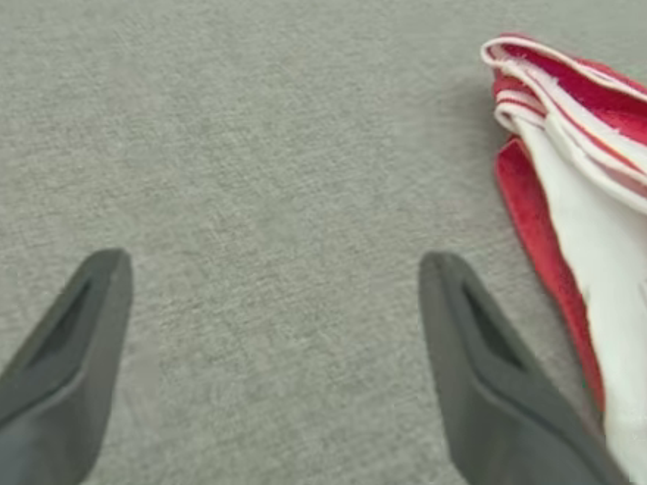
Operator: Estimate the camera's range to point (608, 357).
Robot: It's roughly 17.5 cm from the lens.
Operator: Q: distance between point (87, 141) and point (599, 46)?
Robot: roughly 23.3 cm
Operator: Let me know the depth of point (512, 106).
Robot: The camera is 23.2 cm from point (512, 106).
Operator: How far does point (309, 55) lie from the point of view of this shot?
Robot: About 26.9 cm.
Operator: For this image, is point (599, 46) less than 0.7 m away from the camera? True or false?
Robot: True.
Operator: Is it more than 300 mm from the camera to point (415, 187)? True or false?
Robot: False.
